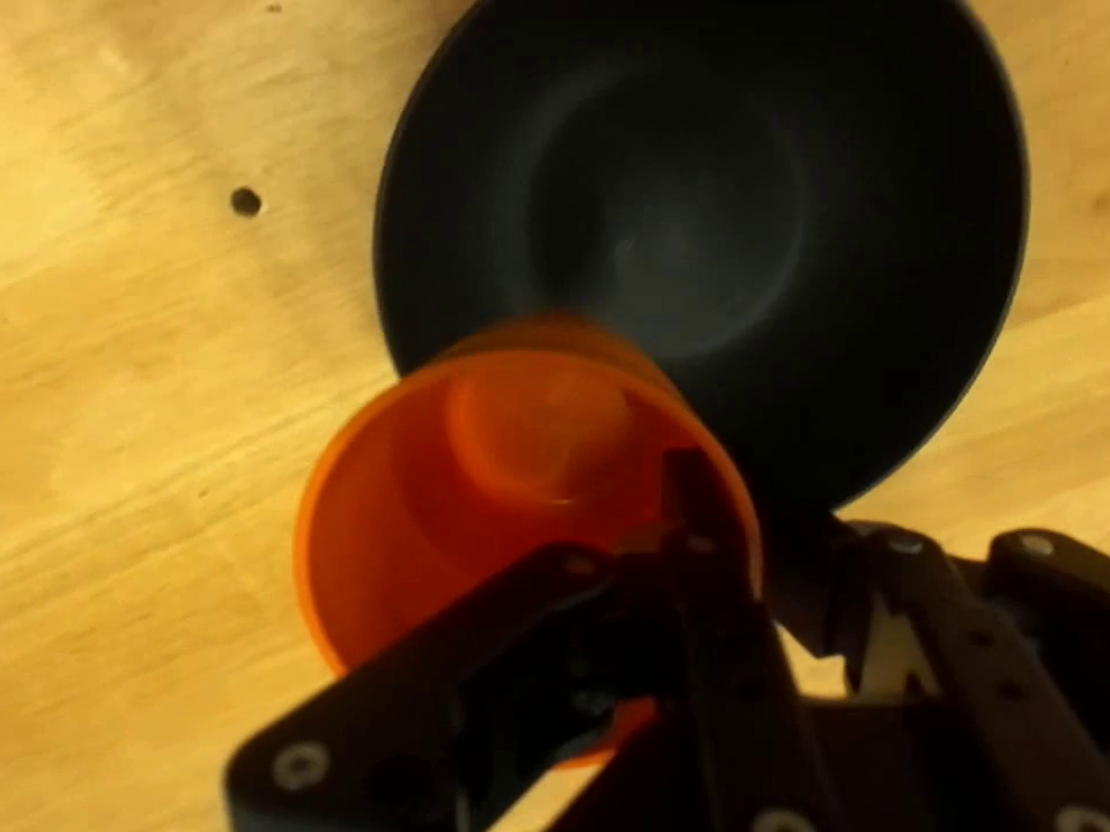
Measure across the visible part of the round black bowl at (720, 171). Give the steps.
Physical size ≈ 16.9 cm
Edge pixels: (376, 253), (1021, 253)
Size in pixels = 1021 − 376 = 645 px
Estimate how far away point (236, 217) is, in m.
0.27
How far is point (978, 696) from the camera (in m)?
0.09
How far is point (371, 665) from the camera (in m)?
0.10
